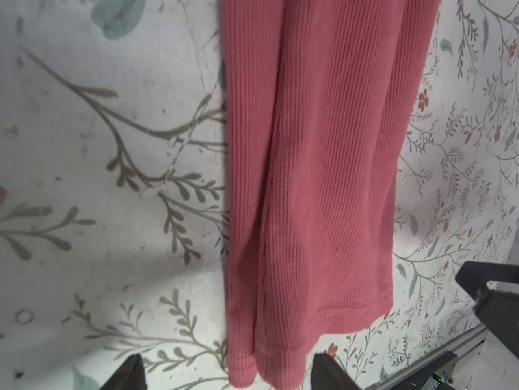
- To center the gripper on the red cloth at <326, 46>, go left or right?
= right
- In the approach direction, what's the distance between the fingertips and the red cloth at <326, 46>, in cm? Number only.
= 7.3
